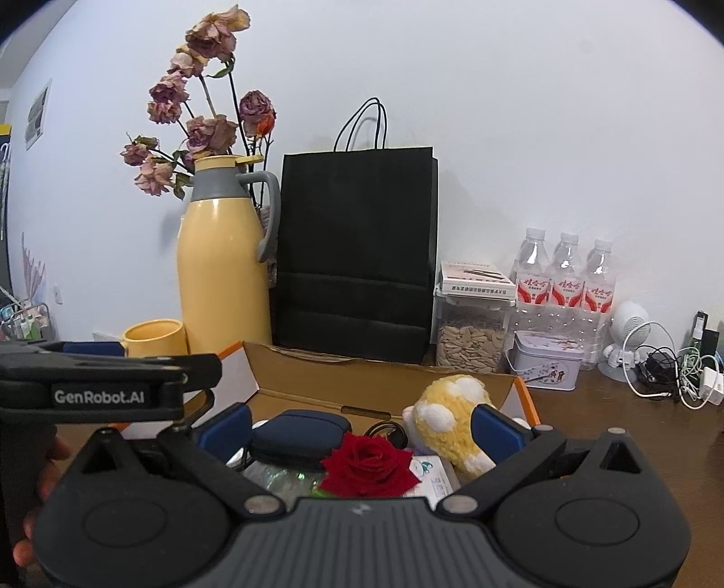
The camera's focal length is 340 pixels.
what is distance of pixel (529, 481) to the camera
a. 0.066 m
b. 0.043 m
a. 0.066 m
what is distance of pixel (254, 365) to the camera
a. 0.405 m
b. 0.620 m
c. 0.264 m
a. 0.405 m
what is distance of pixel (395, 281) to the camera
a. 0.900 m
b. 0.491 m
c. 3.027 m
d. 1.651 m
b. 0.491 m
